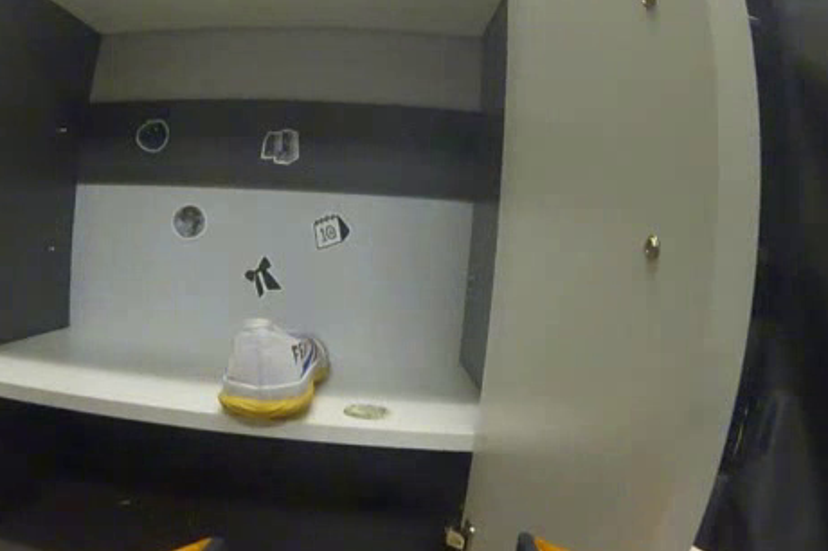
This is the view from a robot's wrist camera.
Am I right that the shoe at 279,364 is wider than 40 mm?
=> yep
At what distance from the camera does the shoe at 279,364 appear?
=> about 0.384 m
